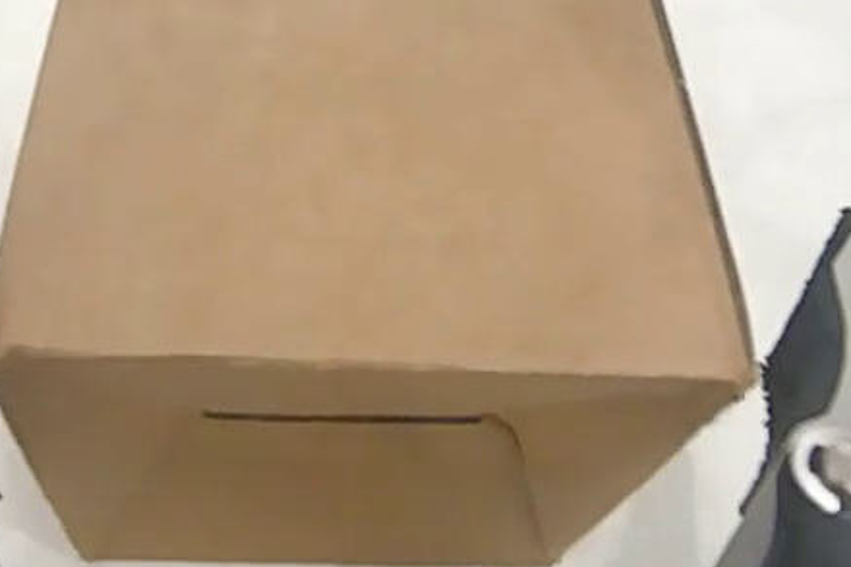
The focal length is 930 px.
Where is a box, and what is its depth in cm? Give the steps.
Location: (366, 264)
Edges: (15, 171), (718, 215)
Span in the image = sqrt((718 - 15)^2 + (215 - 171)^2) = 704 px
Actual span: about 7.8 cm
Distance = focal length * actual span / span in the image = 930 * 7.8 / 704 = 10.3 cm
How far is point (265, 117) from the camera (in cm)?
10.7
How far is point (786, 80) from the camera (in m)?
0.24
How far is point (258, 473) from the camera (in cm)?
11.7
